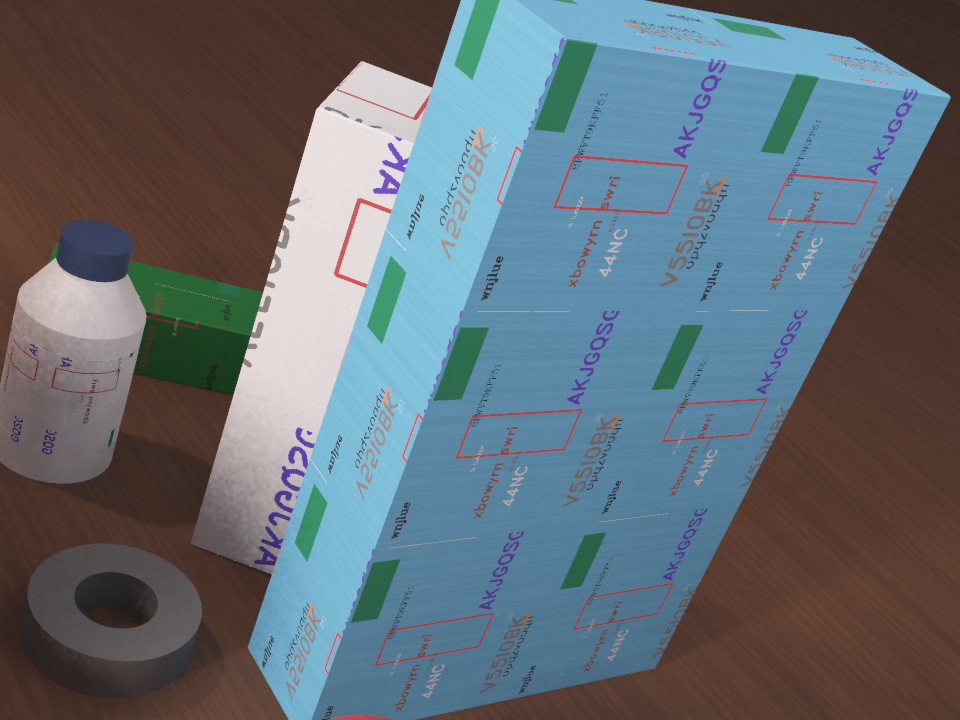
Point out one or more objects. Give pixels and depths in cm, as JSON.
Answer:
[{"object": "bottle", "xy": [71, 358], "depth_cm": 58.1}, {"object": "box", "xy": [576, 346], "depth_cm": 47.7}]

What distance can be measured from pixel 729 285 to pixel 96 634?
267 mm

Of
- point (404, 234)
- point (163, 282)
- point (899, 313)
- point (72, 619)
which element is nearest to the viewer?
point (404, 234)

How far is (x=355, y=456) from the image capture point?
49.2 cm

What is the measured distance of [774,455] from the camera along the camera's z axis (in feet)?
2.825

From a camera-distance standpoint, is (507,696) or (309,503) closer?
(309,503)

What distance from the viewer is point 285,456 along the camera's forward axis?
57.9cm

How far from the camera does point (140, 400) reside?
0.688 metres

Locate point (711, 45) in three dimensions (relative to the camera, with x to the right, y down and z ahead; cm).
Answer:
(7.5, -10.2, 44.8)

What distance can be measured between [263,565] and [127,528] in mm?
61

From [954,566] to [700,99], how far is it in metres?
0.477

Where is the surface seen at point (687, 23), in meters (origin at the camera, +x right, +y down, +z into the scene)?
(0.070, -0.113, 0.465)

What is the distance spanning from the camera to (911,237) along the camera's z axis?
1347 millimetres

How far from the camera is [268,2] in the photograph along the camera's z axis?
1.314m

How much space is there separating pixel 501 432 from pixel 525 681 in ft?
0.499

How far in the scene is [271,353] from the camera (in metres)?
0.558

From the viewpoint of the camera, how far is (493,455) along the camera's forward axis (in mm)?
488

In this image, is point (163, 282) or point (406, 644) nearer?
point (406, 644)
